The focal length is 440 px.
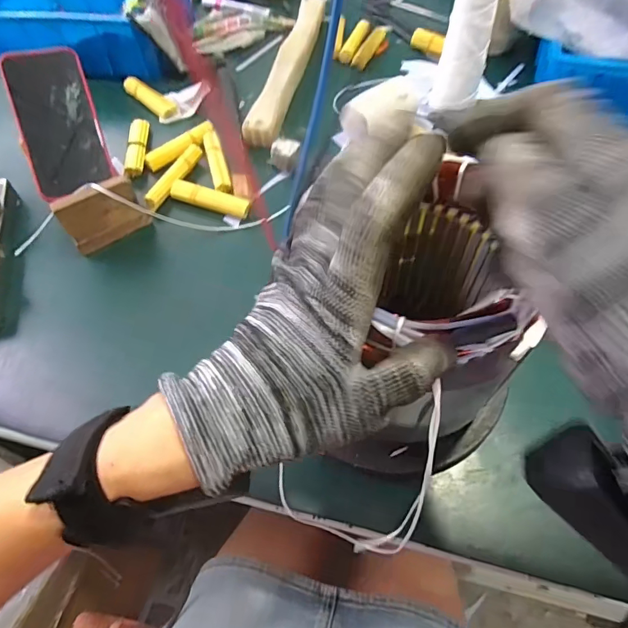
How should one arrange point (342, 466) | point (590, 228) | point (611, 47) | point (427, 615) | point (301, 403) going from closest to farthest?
point (590, 228) < point (301, 403) < point (342, 466) < point (427, 615) < point (611, 47)

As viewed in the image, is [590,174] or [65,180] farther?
[65,180]

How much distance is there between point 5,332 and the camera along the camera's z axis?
0.439 m

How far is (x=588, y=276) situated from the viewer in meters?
0.133

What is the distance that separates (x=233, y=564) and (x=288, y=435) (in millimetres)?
393

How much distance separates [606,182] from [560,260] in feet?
0.096

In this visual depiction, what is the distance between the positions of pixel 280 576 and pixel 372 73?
2.170 ft

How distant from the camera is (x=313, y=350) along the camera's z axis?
0.591ft

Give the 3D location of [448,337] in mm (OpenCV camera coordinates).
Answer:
(63, 11, 210)

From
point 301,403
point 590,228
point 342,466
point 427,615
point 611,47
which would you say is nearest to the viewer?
point 590,228

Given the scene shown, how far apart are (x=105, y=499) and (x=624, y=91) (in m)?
0.631

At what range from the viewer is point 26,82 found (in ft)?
1.557

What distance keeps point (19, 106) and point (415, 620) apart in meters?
0.678

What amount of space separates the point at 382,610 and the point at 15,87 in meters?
0.679

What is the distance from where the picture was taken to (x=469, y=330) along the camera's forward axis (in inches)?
8.31

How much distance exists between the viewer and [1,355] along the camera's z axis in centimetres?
41.6

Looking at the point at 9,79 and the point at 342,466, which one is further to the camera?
the point at 9,79

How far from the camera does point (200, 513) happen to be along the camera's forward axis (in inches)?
38.45

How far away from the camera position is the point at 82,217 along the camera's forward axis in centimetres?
44.6

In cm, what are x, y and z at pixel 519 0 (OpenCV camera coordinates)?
(24.3, -37.0, 52.8)

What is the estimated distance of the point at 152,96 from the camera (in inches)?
24.44

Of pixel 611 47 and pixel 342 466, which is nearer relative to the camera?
pixel 342 466

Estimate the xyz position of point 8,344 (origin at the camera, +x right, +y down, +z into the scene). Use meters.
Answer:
(-0.303, 0.031, 0.433)
